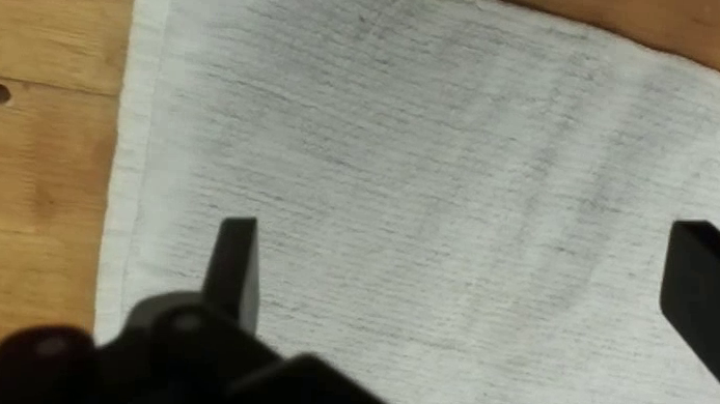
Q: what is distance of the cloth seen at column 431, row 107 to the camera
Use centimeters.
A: Roughly 32.9 centimeters.
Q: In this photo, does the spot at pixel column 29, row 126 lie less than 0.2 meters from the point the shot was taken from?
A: nope
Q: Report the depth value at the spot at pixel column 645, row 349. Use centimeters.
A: Close to 40.7 centimeters.
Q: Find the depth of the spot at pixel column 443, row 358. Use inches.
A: It's about 15.9 inches away.
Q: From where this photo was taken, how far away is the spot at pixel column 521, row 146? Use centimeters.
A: Roughly 34.1 centimeters.
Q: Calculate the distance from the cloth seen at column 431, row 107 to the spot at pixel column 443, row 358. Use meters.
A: About 0.144 meters apart.
